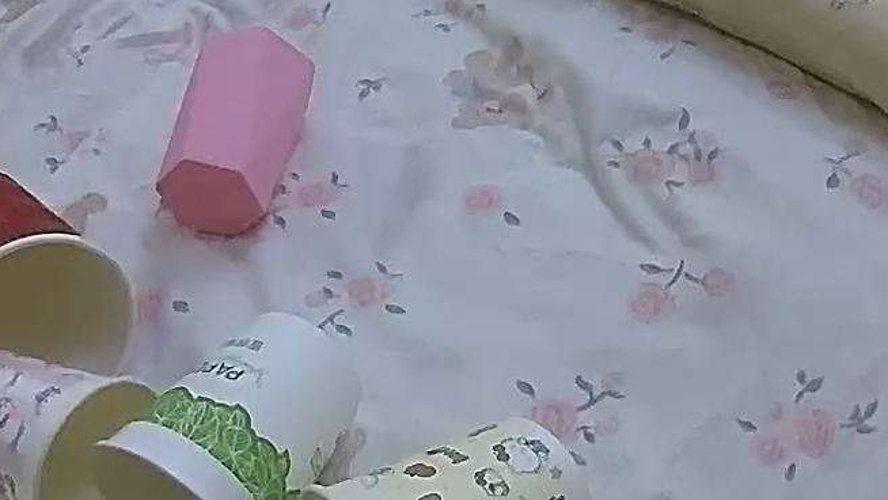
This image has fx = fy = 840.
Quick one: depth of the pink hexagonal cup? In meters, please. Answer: 0.382 m
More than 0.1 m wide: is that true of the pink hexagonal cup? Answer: no
